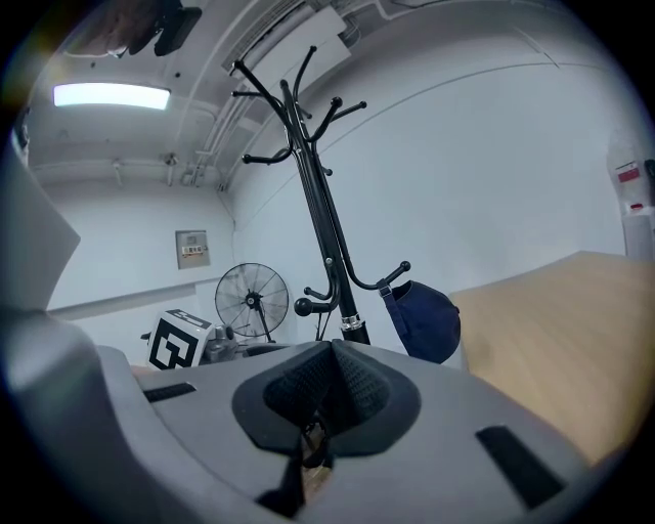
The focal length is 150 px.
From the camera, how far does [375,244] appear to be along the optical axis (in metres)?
1.181

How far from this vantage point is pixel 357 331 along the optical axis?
0.921 ft

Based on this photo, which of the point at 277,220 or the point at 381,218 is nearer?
the point at 381,218

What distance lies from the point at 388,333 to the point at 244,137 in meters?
3.099

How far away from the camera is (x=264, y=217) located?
1.960 meters

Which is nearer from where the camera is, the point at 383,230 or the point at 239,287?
the point at 383,230

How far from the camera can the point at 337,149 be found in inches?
49.76

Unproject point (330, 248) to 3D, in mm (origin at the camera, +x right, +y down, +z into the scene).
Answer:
(-1, -28, 287)

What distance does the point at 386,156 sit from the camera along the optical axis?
1041 millimetres

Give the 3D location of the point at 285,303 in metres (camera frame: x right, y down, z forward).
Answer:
(-0.523, 0.460, 1.722)

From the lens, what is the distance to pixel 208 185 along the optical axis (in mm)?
2268

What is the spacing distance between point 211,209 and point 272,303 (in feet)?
6.904

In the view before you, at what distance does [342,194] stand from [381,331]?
3.989 feet

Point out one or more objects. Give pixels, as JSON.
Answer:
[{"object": "navy cap", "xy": [422, 319]}]

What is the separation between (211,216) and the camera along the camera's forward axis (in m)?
2.267

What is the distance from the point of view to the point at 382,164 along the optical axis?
3.505 feet

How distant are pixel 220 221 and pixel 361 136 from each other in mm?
2588

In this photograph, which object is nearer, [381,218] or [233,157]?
[381,218]
